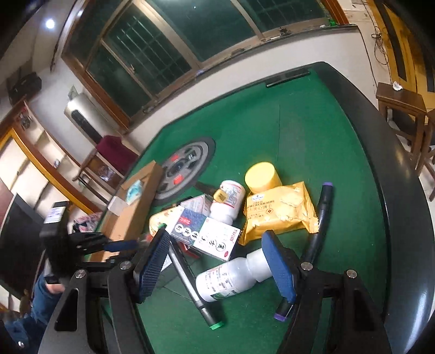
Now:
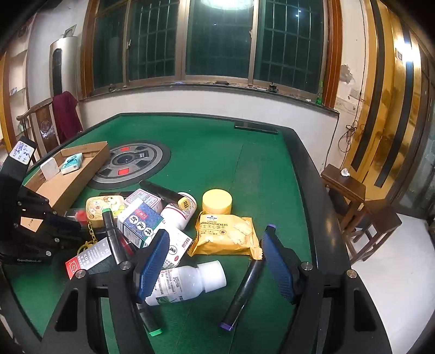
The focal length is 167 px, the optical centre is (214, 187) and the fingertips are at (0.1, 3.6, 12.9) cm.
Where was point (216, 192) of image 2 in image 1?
[257, 168]
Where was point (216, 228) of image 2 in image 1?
[262, 209]
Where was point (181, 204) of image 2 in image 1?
[217, 198]
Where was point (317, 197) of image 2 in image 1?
[374, 129]
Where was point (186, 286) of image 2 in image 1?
[237, 280]
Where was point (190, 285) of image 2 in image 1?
[240, 278]
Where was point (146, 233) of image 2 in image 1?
[193, 237]
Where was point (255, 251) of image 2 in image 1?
[310, 222]
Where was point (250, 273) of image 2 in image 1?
[309, 249]
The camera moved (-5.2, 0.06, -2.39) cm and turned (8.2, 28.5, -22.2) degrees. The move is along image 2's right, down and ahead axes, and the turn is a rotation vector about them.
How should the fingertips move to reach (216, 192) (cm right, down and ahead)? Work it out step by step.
Match in image 1: (257, 168)
Lens distortion: small
With the camera's turn undone = (257, 168) rotated by (-8.2, -28.5, 22.2) degrees = (173, 193)
Disparity in x = 173 − 216 = -43 px
Pixels from centre = 173 − 214 = -41 px
Depth = (focal length × move right − pixels from centre × move ahead) ÷ disparity = (167 × (-5.2) − (-41) × (-2.39)) ÷ (-43) = (-868.4 − 97.99) ÷ (-43) = -966.39 ÷ (-43) = 22.5 cm
Right of the camera = (x − centre x) × depth ÷ focal length = (216 − 214) × 22.5 ÷ 167 = 0.3 cm
Down from the camera = (y − centre y) × depth ÷ focal length = (192 − 187) × 22.5 ÷ 167 = 0.7 cm
From the fingertips = (right, down, depth) − fingertips = (0.3, 0.7, 22.5) − (0.1, 3.6, 12.9) = (0.2, -2.9, 9.6) cm
Between the fingers? no
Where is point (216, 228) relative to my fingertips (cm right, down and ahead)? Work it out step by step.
Match in image 1: (262, 209)
Lens distortion: small
With the camera's turn undone = (262, 209) rotated by (-8.2, -28.5, 22.2) degrees = (162, 234)
Disparity in x = 162 − 216 = -54 px
Pixels from centre = 162 − 214 = -52 px
Depth = (focal length × move right − pixels from centre × move ahead) ÷ disparity = (167 × (-5.2) − (-52) × (-2.39)) ÷ (-54) = (-868.4 − 124.28) ÷ (-54) = -992.68 ÷ (-54) = 18.4 cm
Right of the camera ≈ 0.2 cm
Down from the camera ≈ 4.7 cm
From the fingertips = (right, down, depth) − fingertips = (0.2, 4.7, 18.4) − (0.1, 3.6, 12.9) = (0.1, 1.1, 5.5) cm
Between the fingers? no
